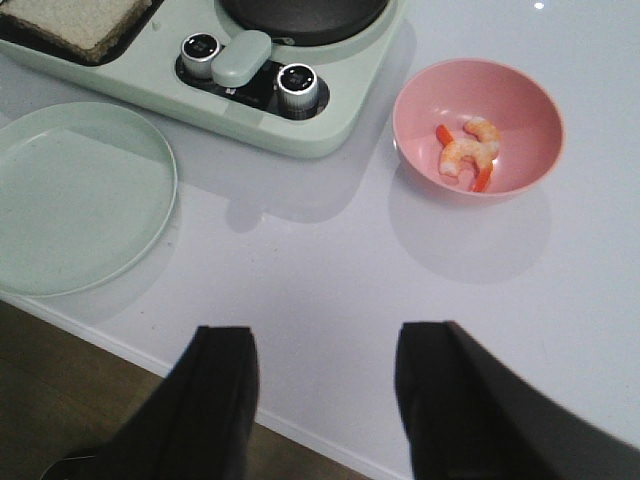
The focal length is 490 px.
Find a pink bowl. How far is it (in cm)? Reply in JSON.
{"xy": [454, 90], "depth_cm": 43.2}
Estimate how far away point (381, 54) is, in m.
0.421
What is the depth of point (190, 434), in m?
0.079
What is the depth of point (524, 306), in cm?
39.0
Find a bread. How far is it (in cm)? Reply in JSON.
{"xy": [85, 27], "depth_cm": 41.6}
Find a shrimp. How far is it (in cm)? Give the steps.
Pixel: (483, 150)
Endpoints: (440, 157), (498, 152)
Size in pixels = √((498 - 440)² + (157 - 152)²) = 58 px
Real size ≈ 5.2 cm
Distance from the camera = focal length · real size / size in pixels = 490 · 5.2 / 58 = 43.9 cm
